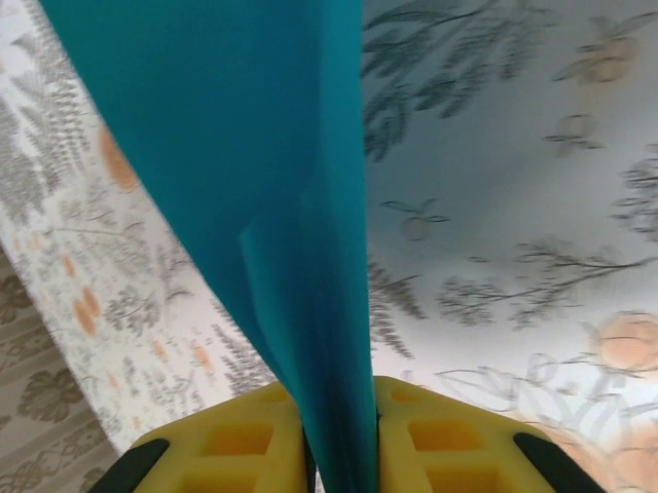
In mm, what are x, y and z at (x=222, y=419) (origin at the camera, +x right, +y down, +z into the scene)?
(-19, 30, 70)

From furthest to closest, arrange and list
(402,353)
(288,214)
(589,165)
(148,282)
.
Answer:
(148,282), (402,353), (589,165), (288,214)

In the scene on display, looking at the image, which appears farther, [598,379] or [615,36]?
[598,379]

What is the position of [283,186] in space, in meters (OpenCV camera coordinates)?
(-0.008, -0.010, 0.067)

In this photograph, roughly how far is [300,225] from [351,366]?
2.6cm

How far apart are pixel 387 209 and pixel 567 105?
0.059 metres

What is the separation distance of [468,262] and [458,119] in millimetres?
42

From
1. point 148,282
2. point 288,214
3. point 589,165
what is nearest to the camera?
point 288,214

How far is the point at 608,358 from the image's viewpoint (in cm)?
10.8

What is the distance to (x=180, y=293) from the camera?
0.243m

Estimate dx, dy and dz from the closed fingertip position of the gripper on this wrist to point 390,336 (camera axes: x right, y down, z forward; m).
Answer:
(0.020, 0.000, 0.058)

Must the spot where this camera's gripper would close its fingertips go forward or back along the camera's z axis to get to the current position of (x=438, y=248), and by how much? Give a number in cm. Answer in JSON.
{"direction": "forward", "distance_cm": 3.4}

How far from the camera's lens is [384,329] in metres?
0.153

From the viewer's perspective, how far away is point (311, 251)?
0.224 ft

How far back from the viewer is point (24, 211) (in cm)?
38.1

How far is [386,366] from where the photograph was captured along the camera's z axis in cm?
15.9

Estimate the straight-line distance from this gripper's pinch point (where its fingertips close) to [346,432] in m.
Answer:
0.021

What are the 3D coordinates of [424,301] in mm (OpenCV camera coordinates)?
(31, 19, 138)

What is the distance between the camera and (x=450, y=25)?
0.340 feet

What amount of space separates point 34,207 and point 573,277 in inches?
16.54

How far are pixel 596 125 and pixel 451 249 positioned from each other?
0.164 feet

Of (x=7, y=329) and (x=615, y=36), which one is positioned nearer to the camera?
(x=615, y=36)

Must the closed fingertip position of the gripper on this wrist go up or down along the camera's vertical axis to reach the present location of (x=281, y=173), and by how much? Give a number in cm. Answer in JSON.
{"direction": "up", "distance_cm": 4.7}

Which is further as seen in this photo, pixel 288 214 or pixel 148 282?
pixel 148 282

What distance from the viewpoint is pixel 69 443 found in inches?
19.67

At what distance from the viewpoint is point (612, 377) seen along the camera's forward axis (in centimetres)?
10.9

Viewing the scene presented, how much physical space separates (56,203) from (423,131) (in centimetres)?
32.2
